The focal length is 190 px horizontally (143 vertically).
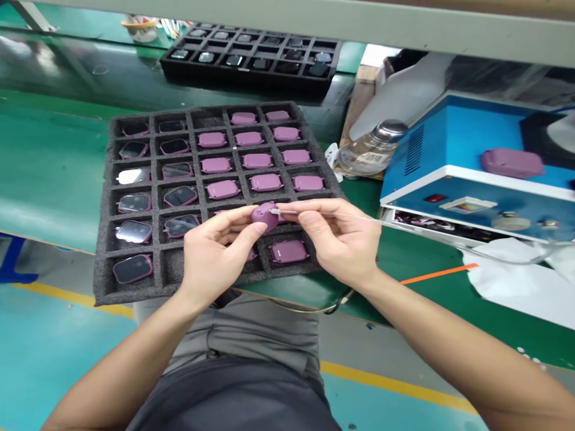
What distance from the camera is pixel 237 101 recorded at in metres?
0.48

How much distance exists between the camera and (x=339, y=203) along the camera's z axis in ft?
0.66

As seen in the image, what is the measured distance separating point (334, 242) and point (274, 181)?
17.1 centimetres

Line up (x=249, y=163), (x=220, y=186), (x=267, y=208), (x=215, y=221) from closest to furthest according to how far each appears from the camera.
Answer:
(x=215, y=221) < (x=267, y=208) < (x=220, y=186) < (x=249, y=163)

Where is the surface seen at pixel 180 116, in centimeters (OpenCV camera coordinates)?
(-20.2, -25.2, 34.0)

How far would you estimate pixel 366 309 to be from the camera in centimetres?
29.7

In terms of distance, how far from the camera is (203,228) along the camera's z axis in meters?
0.18

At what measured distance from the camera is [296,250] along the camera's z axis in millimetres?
270

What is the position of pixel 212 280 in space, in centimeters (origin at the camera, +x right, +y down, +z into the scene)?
(-7.0, 8.2, 17.1)

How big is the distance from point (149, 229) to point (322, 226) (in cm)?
23.2

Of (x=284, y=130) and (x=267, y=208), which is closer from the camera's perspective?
(x=267, y=208)

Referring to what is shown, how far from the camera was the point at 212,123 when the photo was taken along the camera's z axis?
0.37 meters

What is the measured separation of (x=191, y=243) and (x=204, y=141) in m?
0.27

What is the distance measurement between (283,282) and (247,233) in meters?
0.14

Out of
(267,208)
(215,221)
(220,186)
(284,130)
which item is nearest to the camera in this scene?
(215,221)

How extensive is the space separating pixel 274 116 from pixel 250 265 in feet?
1.21

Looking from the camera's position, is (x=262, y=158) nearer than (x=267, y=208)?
No

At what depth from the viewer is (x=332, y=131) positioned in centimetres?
44.6

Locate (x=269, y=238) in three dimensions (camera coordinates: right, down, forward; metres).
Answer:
(-0.027, 0.044, 0.281)

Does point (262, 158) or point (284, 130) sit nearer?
point (262, 158)

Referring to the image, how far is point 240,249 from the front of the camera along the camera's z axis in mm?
192

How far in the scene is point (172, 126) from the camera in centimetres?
32.7

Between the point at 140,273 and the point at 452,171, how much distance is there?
0.39m
